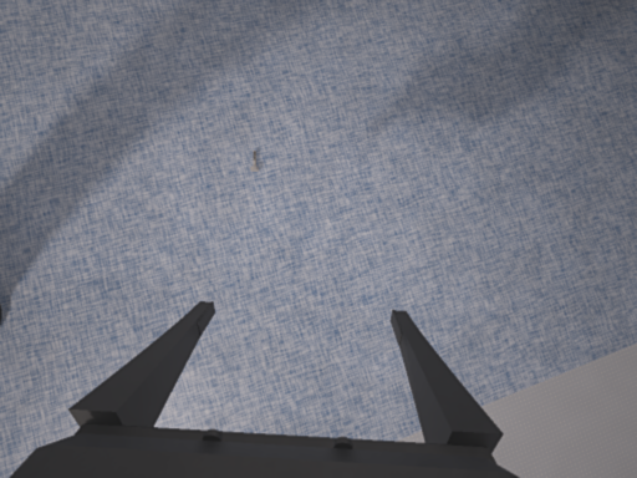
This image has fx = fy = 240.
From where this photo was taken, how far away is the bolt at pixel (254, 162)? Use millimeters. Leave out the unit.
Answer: 293
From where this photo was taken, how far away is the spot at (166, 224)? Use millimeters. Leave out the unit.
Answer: 284
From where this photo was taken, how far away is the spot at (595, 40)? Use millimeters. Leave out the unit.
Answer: 358
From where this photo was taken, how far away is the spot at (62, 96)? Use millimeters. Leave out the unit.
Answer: 288
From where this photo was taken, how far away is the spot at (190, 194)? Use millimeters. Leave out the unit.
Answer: 290
